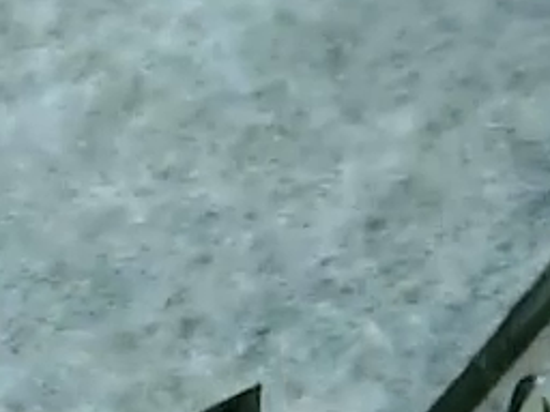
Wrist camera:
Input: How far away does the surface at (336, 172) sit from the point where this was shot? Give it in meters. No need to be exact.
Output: 0.14 m
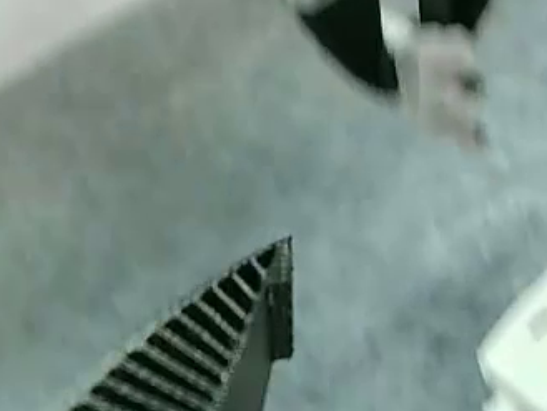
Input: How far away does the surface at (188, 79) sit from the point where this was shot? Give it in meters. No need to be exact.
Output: 0.37 m
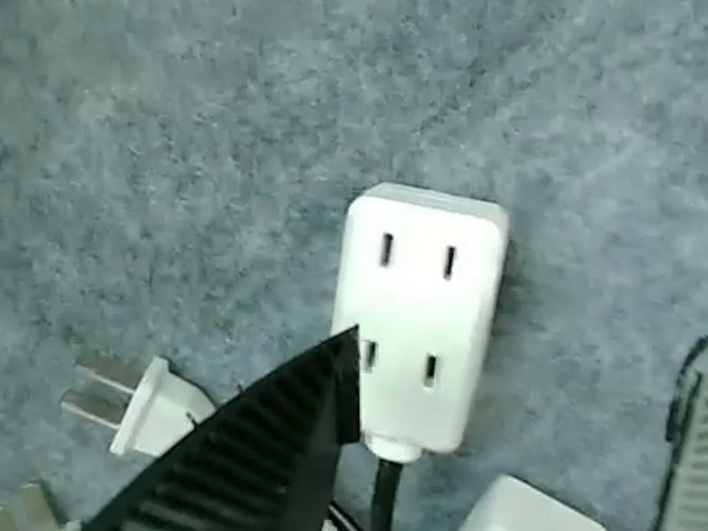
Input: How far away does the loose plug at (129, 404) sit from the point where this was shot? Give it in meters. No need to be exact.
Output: 0.18 m
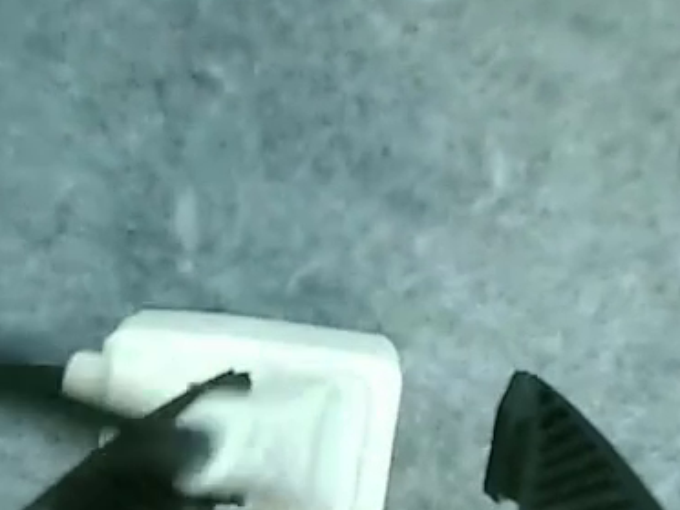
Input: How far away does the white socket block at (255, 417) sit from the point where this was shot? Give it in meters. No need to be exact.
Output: 0.12 m
